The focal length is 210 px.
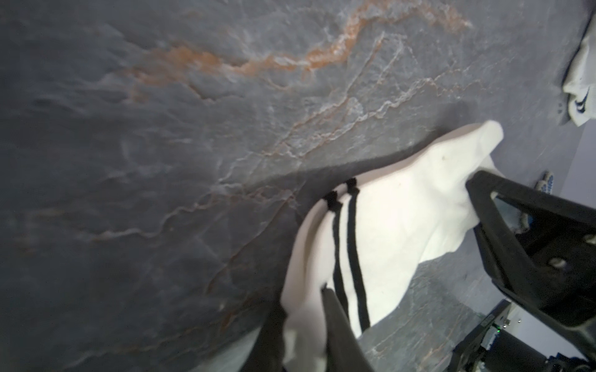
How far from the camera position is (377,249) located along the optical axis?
0.372ft

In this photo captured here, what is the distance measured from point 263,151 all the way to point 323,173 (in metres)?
0.029

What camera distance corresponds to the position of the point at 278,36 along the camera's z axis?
7.0cm

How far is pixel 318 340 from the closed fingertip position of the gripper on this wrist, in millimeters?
27

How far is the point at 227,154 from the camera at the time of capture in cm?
7.0

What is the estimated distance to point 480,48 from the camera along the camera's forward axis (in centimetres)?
13.6

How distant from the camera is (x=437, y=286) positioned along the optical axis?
189 millimetres

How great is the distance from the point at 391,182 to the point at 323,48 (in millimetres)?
68

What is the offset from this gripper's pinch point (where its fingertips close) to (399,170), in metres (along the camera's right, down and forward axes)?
(0.053, -0.057, 0.016)

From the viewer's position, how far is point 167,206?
0.064 m

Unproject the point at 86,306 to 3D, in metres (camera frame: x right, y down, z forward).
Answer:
(-0.061, 0.033, 0.060)

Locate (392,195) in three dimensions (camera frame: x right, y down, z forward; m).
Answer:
(0.049, 0.006, 0.111)

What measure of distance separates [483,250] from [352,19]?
160mm

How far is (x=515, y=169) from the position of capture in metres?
0.229

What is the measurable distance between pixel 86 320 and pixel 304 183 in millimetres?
79

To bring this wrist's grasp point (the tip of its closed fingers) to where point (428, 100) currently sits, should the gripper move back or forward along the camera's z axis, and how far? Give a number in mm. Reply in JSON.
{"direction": "forward", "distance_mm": 24}

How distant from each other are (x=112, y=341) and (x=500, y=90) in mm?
266

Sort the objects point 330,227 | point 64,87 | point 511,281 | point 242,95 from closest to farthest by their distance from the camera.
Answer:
point 64,87
point 242,95
point 330,227
point 511,281

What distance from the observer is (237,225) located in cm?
7.7

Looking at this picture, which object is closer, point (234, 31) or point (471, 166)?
point (234, 31)

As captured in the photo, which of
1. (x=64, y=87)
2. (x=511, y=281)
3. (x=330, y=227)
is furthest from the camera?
(x=511, y=281)

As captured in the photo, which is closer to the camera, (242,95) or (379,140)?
(242,95)

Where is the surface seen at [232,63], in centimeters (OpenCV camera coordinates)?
(-2.1, -3.5, 6.4)

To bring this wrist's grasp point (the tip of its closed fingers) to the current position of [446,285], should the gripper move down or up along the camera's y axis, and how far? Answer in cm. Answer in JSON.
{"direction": "down", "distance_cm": 4.1}

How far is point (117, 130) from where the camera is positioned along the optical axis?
54 mm

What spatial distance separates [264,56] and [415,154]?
98 millimetres

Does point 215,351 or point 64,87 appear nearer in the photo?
point 64,87
